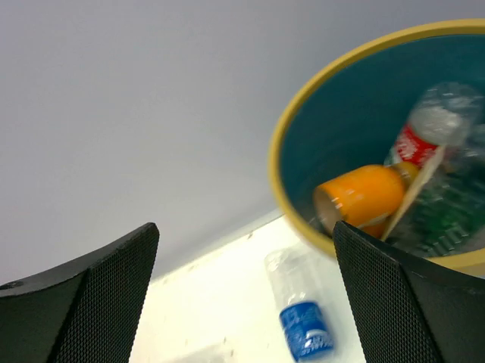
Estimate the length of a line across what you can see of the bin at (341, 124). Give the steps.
True size ~ 24.5 cm
Edges: (283, 210), (458, 20)
Apparent size = sqrt((458 - 283)**2 + (210 - 20)**2) = 258 px
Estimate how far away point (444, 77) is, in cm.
32.0
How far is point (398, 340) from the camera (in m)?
0.088
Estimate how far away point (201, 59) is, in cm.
38.5
